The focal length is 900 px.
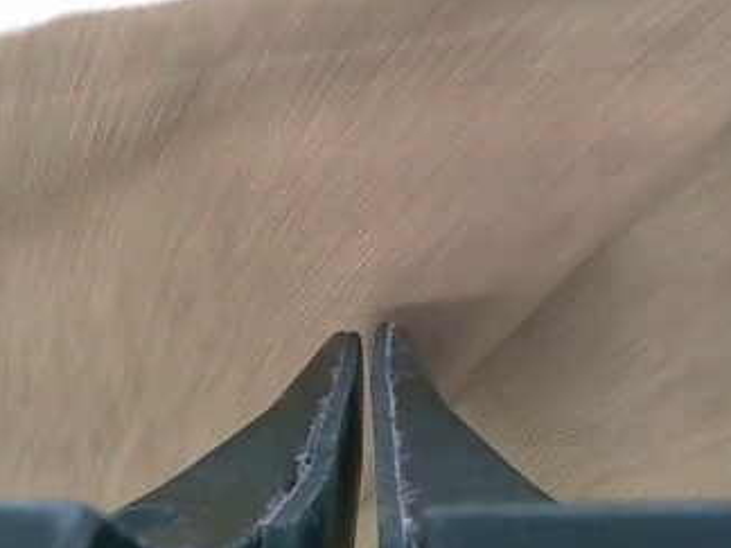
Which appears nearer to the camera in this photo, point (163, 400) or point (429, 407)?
point (429, 407)

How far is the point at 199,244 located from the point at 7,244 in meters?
0.04

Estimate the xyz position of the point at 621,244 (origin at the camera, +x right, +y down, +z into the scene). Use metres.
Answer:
(0.043, -0.005, 0.149)

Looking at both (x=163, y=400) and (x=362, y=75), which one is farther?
(x=163, y=400)

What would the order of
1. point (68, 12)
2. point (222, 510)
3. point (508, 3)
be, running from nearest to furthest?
point (222, 510) → point (508, 3) → point (68, 12)

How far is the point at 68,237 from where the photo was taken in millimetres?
173

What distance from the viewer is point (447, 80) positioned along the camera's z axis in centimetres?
14.7

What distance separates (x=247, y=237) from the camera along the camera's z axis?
0.537 feet

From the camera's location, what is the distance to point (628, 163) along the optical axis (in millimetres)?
144

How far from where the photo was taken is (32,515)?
0.04 m

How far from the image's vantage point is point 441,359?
161mm

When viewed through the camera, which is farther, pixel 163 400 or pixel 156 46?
pixel 163 400

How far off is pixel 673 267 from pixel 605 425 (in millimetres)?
32

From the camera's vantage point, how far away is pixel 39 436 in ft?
0.62

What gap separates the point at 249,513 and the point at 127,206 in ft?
0.34

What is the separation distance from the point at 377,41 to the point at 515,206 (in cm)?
3.6

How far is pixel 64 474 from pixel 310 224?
0.263 ft

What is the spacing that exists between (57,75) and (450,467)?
115mm

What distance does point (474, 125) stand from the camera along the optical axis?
0.15 m

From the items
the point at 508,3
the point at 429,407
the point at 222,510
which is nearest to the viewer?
the point at 222,510

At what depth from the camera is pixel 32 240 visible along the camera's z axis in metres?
0.17

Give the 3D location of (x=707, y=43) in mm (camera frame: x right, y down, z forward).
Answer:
(54, -36, 138)

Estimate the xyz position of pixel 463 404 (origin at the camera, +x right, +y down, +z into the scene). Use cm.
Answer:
(1.8, 2.4, 16.3)
